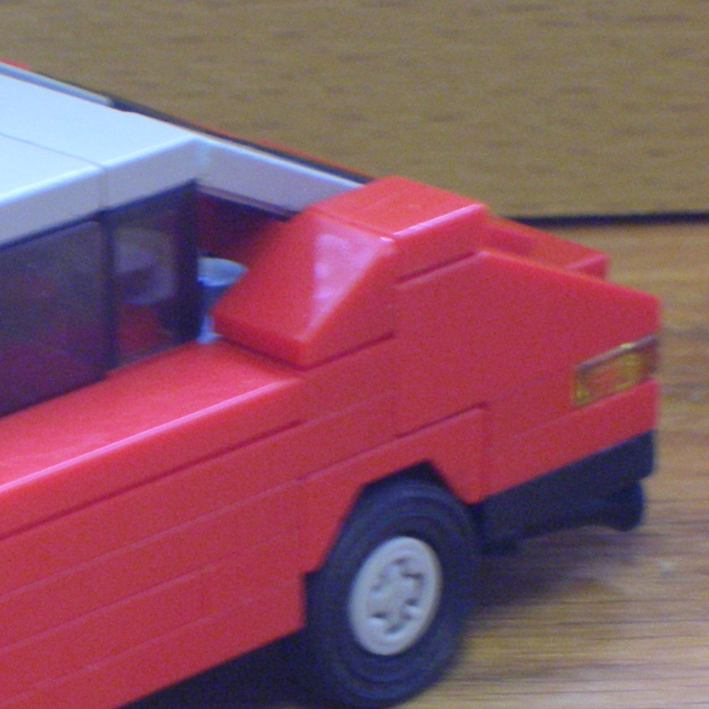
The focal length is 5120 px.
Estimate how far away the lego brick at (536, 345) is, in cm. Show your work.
Edge pixels: (396, 330), (655, 330)
Actual span ≈ 1.6 cm
Span in pixels = 655 − 396 = 259 px
Depth = focal length × actual span / span in pixels = 5120 × 1.6 / 259 = 31.6 cm
